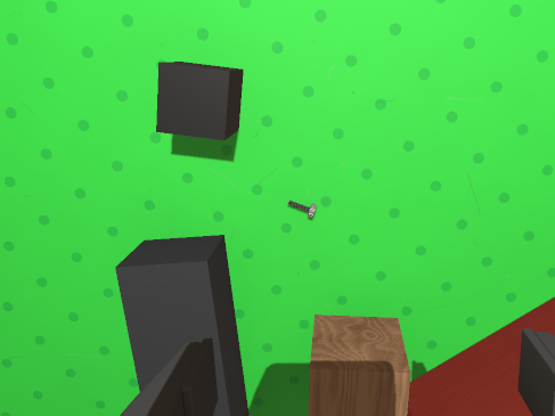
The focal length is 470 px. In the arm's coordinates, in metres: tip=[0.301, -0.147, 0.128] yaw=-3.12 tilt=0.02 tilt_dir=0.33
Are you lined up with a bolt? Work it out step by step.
Bolt: pixel (303, 208)
Where the gripper would land: (348, 162)
Offset right in the picture: about -0.031 m
Offset up in the picture: about -0.028 m
Picture right, in the arm's axes = (cos(yaw), sin(yaw)) = (cos(-3.12), sin(-3.12)) = (-1.000, -0.022)
Picture up, in the arm's axes = (-sin(yaw), cos(yaw)) = (0.022, -1.000)
Move = offset right * picture right + offset up * picture up = -0.031 * (-1.000, -0.022) + (-0.028) * (0.022, -1.000) = (0.030, 0.029) m
New position = tip + move = (0.301, -0.147) + (0.030, 0.029) = (0.331, -0.118) m
Length of the move = sqrt(0.030^2 + 0.029^2) = 0.042 m
Lined up (within 0.02 m)? 0.042 >= 0.02, so no
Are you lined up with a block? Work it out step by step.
Block: pixel (198, 99)
Where the gripper would land: (348, 162)
Offset right in the picture: about -0.084 m
Offset up in the picture: about 0.048 m
Picture right, in the arm's axes = (cos(yaw), sin(yaw)) = (cos(-3.12), sin(-3.12)) = (-1.000, -0.022)
Picture up, in the arm's axes = (-sin(yaw), cos(yaw)) = (0.022, -1.000)
Move = offset right * picture right + offset up * picture up = -0.084 * (-1.000, -0.022) + 0.048 * (0.022, -1.000) = (0.085, -0.046) m
New position = tip + move = (0.301, -0.147) + (0.085, -0.046) = (0.386, -0.193) m
Length of the move = sqrt(0.085^2 + (-0.046)^2) = 0.097 m
Lined up (within 0.02 m)? 0.097 >= 0.02, so no
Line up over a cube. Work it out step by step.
Cube: pixel (358, 378)
Where the gripper would land: (348, 162)
Offset right in the picture: about 0.002 m
Offset up in the picture: about -0.118 m
Picture right, in the arm's axes = (cos(yaw), sin(yaw)) = (cos(-3.12), sin(-3.12)) = (-1.000, -0.022)
Picture up, in the arm's axes = (-sin(yaw), cos(yaw)) = (0.022, -1.000)
Move = offset right * picture right + offset up * picture up = 0.002 * (-1.000, -0.022) + (-0.118) * (0.022, -1.000) = (-0.005, 0.118) m
New position = tip + move = (0.301, -0.147) + (-0.005, 0.118) = (0.296, -0.029) m
Length of the move = sqrt((-0.005)^2 + 0.118^2) = 0.118 m
Already lined up (within 0.02 m)? 0.118 >= 0.02, so no
